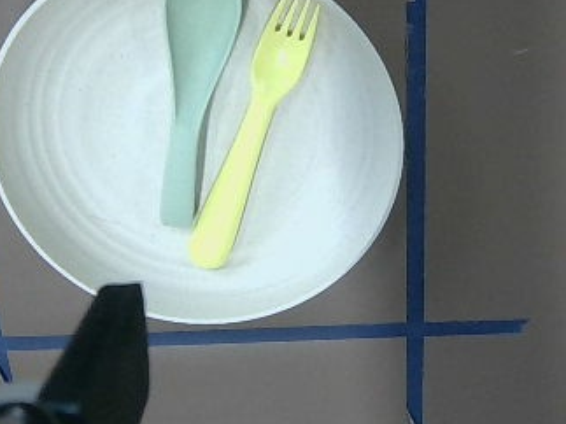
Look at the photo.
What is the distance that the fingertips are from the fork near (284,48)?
235 mm
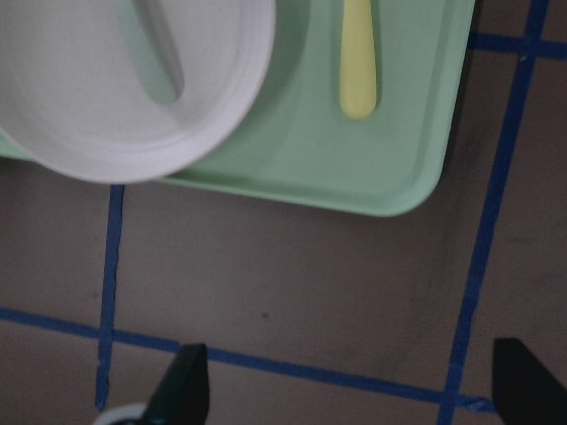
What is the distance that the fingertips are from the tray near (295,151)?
158 mm
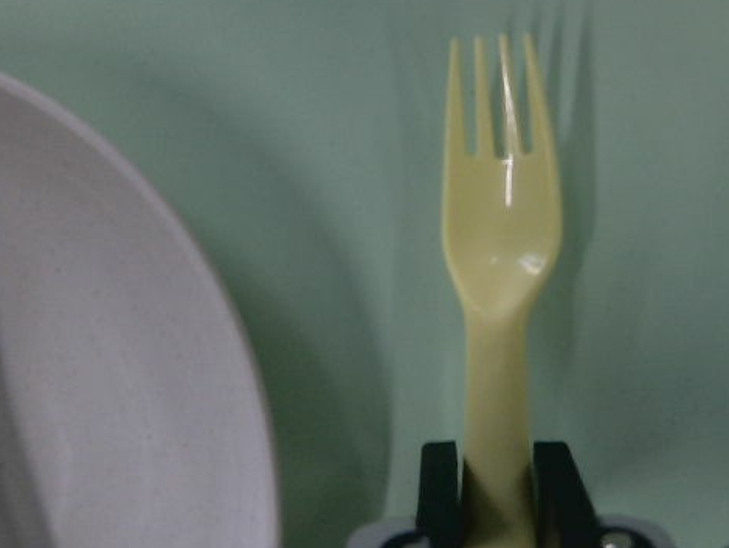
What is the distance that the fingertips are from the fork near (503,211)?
62 mm
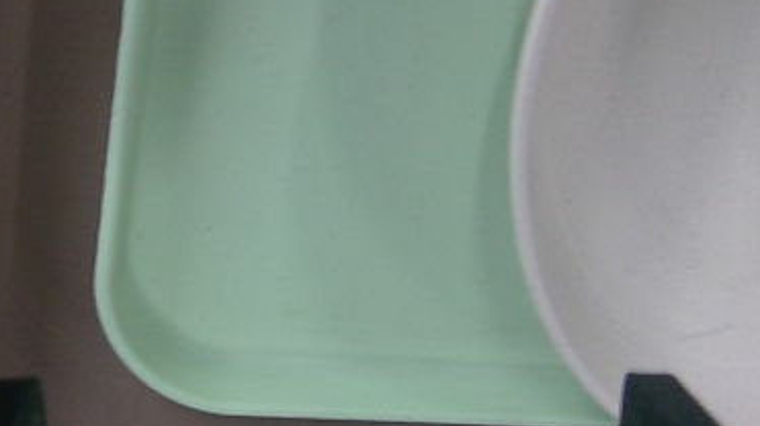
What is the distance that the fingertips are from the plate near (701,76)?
125 mm
